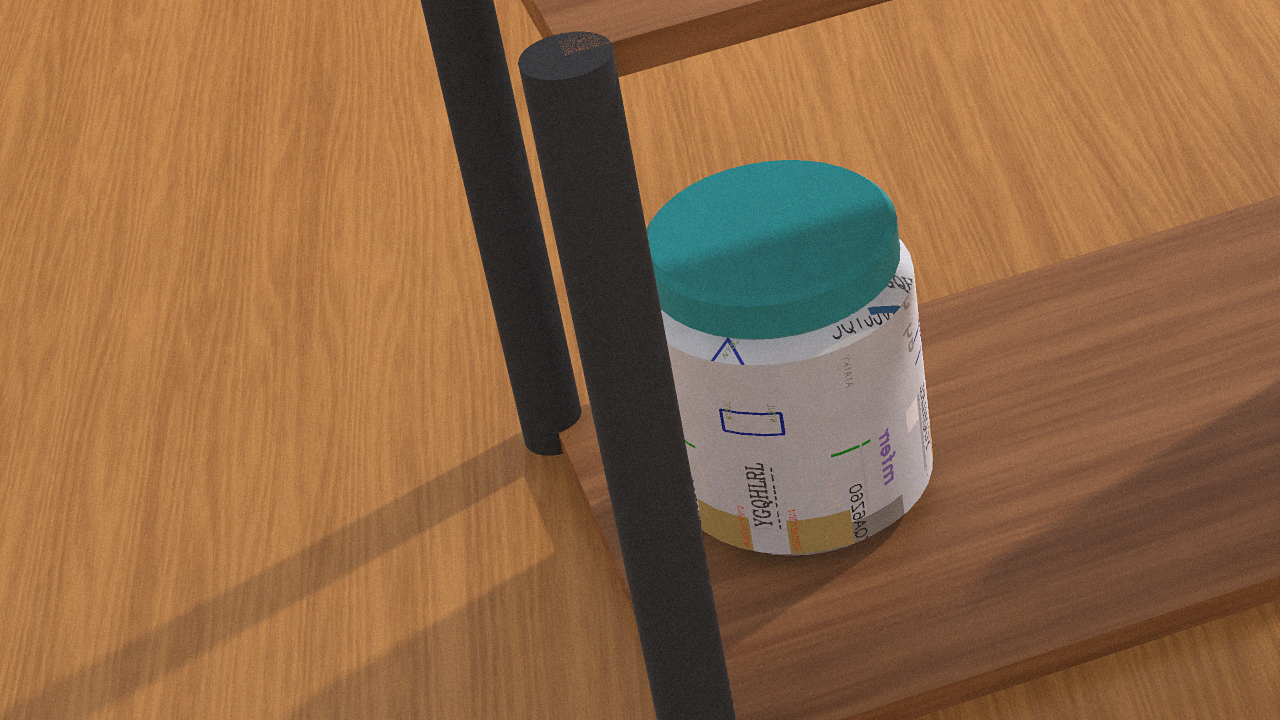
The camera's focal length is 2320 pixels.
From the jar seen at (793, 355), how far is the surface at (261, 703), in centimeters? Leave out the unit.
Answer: 19.4
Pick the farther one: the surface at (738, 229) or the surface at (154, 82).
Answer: surface at (154, 82)
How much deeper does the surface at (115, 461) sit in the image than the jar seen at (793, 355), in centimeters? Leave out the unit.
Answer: 15.8
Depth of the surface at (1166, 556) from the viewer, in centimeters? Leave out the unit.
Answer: 67.3
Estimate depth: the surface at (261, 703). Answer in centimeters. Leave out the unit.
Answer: 69.6
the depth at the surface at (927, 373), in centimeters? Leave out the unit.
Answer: 76.0
